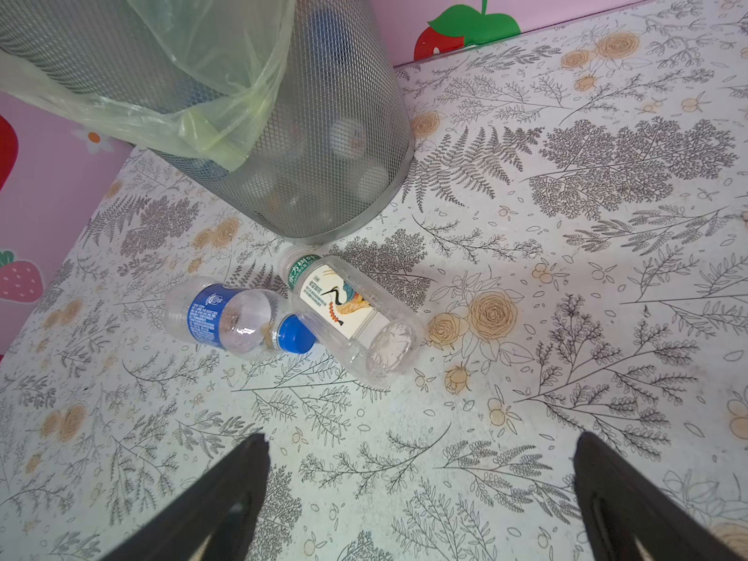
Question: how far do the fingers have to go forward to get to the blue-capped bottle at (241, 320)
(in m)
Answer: Counting only the direction the gripper points, the blue-capped bottle at (241, 320) is ahead of the jaw tips by 0.168 m.

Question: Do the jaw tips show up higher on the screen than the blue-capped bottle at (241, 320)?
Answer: No.

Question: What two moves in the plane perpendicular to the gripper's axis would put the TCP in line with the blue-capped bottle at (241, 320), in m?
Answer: The alignment correction needed for the blue-capped bottle at (241, 320) in gripper coordinates is 0.154 m to the left and 0.070 m down.

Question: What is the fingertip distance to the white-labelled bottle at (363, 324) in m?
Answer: The gap from the gripper tips to the white-labelled bottle at (363, 324) is around 0.124 m.

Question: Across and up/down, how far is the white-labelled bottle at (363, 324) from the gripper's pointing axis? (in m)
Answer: In the tool frame, pointing the fingers straight at the white-labelled bottle at (363, 324) calls for a shift of 0.037 m to the left and 0.036 m down.

